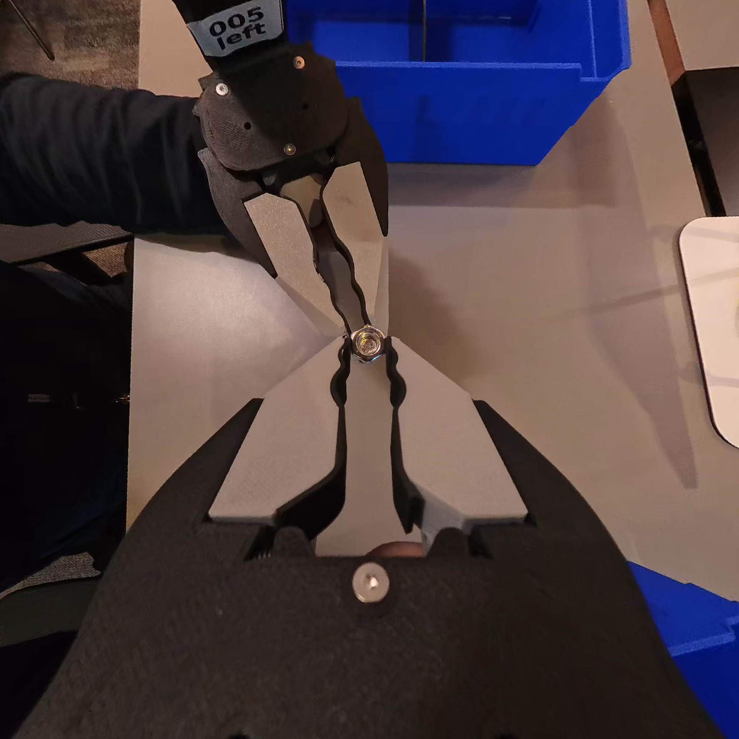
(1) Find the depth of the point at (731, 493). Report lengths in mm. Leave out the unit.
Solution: 274
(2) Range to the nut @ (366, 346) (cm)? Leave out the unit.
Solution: 14.8
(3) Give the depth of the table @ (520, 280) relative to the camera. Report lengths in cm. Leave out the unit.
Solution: 30.6
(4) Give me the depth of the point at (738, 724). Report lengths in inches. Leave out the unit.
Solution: 8.0
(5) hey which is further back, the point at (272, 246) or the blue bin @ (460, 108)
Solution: blue bin @ (460, 108)
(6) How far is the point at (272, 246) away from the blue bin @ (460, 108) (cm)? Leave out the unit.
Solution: 21.8
